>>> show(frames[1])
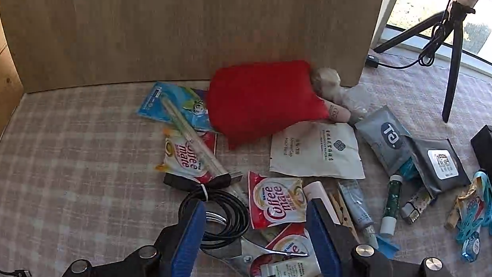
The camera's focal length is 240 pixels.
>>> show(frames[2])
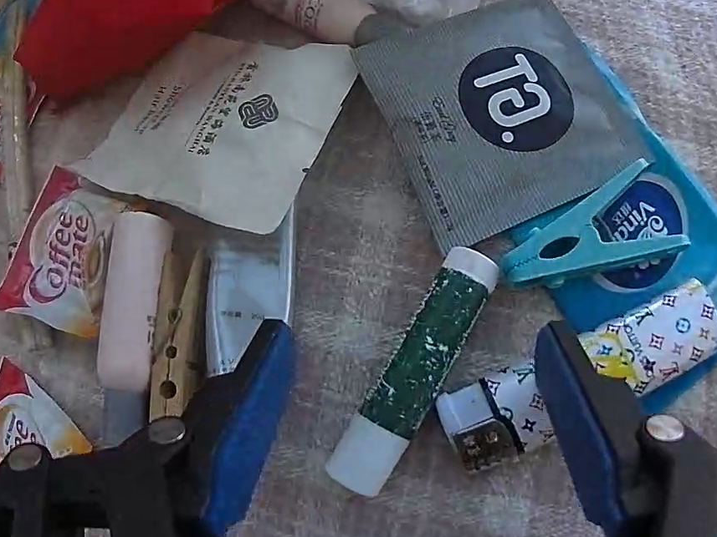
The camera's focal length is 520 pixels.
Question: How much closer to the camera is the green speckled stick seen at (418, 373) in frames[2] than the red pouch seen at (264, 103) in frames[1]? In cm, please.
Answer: 11.8 cm

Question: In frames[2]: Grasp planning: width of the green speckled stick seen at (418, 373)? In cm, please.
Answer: Around 1.5 cm

